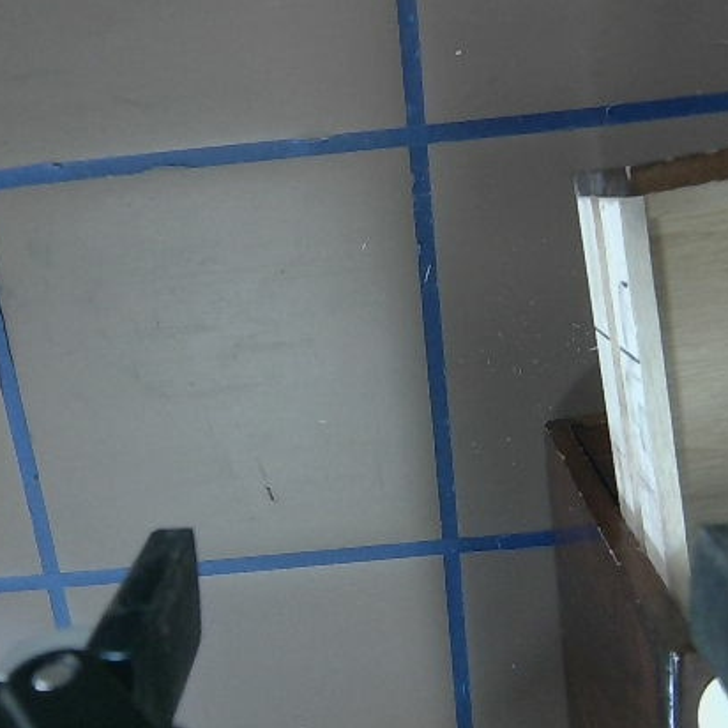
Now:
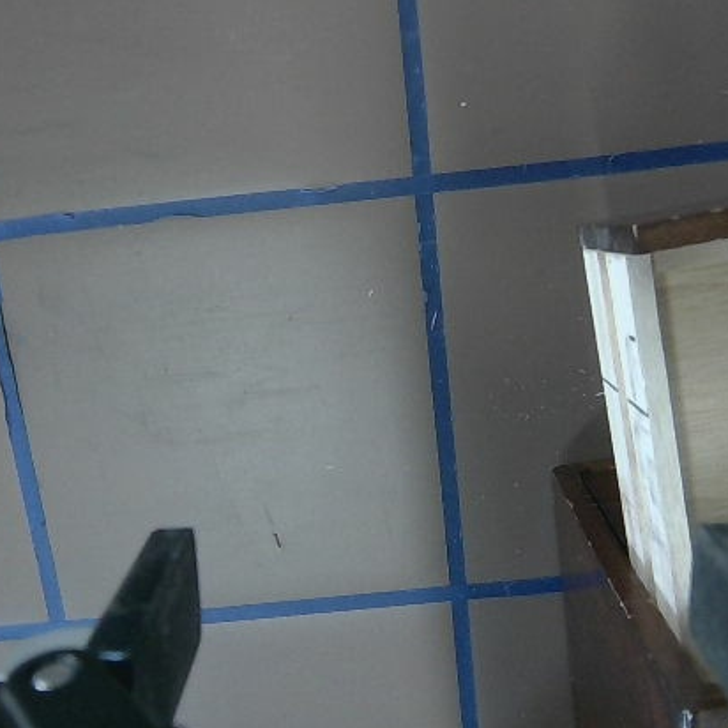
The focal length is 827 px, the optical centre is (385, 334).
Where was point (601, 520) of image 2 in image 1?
[593, 472]
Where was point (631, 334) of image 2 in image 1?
[624, 280]
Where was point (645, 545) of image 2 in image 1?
[635, 493]
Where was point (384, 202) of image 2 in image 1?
[378, 153]
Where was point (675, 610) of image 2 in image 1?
[664, 556]
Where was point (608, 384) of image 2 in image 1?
[600, 333]
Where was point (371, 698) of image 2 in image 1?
[364, 650]
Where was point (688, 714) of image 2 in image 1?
[674, 656]
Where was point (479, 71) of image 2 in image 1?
[474, 18]
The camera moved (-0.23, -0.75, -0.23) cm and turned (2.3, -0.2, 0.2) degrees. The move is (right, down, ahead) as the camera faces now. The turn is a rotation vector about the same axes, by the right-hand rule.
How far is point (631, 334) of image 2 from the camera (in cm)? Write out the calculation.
In image 1: (624, 280)
Lens distortion: small
With the camera's turn undone = (624, 280) rotated by (-2.3, 0.2, -0.2) degrees = (627, 312)
Disparity in y = 312 - 334 = -22 px
Pixels from centre = 312 - 334 = -22 px
Depth = (focal length · move down - pixels from centre · move ahead) / disparity = (827 · (-0.75) - (-22) · (-0.23)) / (-22) = (-620.25 - 5.06) / (-22) = -625.31 / (-22) = 28.4 cm
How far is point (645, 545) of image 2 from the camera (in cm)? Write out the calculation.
In image 1: (635, 493)
Lens distortion: small
With the camera's turn undone = (635, 493) rotated by (-2.3, 0.2, -0.2) degrees = (641, 527)
Disparity in y = 527 - 545 = -18 px
Pixels from centre = 527 - 334 = 193 px
Depth = (focal length · move down - pixels from centre · move ahead) / disparity = (827 · (-0.75) - 193 · (-0.23)) / (-18) = (-620.25 - (-44.39)) / (-18) = -575.86 / (-18) = 32.0 cm
